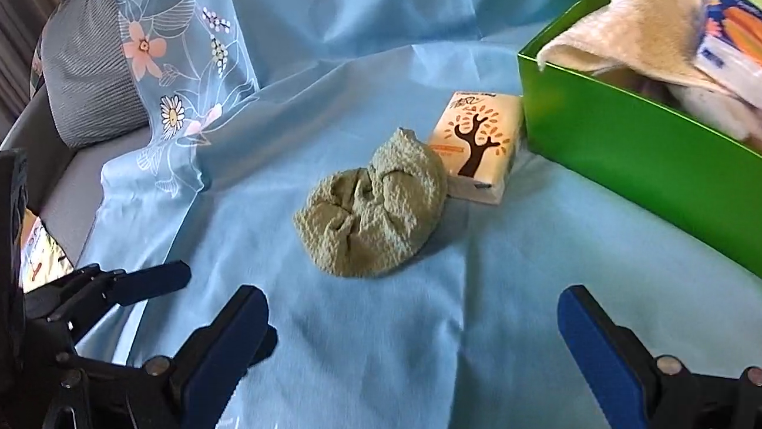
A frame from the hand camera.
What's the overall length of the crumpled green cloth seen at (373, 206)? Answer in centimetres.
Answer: I'd put the crumpled green cloth seen at (373, 206) at 9.4 cm.
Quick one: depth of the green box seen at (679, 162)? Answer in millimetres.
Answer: Depth: 130 mm.
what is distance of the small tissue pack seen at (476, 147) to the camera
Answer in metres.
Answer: The depth is 0.205 m.
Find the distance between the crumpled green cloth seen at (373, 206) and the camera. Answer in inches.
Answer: It's roughly 7.8 in from the lens.
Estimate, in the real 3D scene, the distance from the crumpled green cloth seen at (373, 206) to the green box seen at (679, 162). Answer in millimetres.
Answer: ~158 mm
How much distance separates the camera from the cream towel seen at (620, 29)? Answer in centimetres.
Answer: Depth: 13.7 cm.
